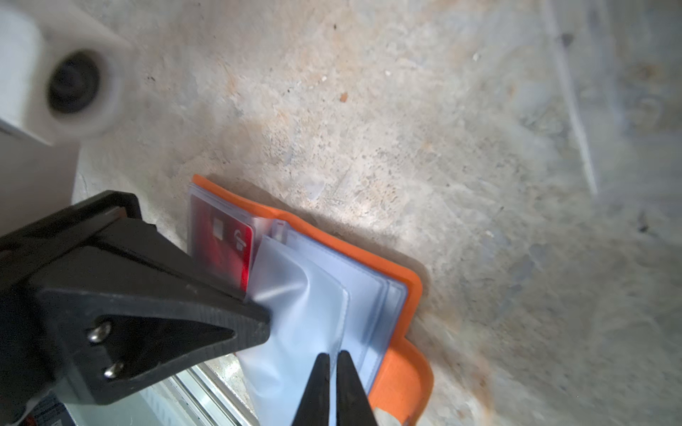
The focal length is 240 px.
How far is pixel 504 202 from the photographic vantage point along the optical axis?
80 millimetres

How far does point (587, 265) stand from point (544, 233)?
0.014 meters

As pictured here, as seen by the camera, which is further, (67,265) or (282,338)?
(282,338)

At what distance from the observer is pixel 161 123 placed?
0.165 meters

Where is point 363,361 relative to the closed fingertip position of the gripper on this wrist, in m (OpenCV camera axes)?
(0.016, 0.002, 0.007)

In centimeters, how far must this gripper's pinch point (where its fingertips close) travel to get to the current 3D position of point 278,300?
3.4

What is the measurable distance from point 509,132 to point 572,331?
6.5cm

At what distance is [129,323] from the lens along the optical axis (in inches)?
4.15

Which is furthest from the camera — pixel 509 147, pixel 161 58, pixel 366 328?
pixel 161 58

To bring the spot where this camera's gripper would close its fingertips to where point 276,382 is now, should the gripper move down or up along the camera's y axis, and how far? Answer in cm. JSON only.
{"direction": "down", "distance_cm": 1.8}

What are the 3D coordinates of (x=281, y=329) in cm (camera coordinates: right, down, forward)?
(-2.2, 4.3, 11.1)

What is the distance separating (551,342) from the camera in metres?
0.082

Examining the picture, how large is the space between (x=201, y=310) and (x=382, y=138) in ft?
0.322

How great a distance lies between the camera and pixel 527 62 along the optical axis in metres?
0.071

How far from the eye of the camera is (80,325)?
0.276 feet

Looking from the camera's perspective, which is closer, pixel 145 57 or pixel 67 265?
pixel 67 265

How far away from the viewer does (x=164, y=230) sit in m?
0.192

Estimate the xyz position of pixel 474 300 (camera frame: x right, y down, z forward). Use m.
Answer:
(0.056, 0.025, 0.091)

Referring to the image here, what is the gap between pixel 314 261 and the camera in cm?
11.3

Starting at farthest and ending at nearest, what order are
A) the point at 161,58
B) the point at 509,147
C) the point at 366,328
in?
the point at 161,58 > the point at 366,328 > the point at 509,147

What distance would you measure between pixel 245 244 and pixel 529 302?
122mm

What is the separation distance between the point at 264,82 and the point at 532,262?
0.132m

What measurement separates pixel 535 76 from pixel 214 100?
0.475 feet

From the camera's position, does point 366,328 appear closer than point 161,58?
Yes

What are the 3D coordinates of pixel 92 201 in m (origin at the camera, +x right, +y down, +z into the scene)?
(-0.119, -0.014, 0.120)

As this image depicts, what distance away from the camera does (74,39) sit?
6.7cm

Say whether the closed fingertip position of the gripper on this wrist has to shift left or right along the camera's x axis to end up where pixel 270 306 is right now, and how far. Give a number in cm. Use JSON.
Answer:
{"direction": "left", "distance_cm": 2.6}
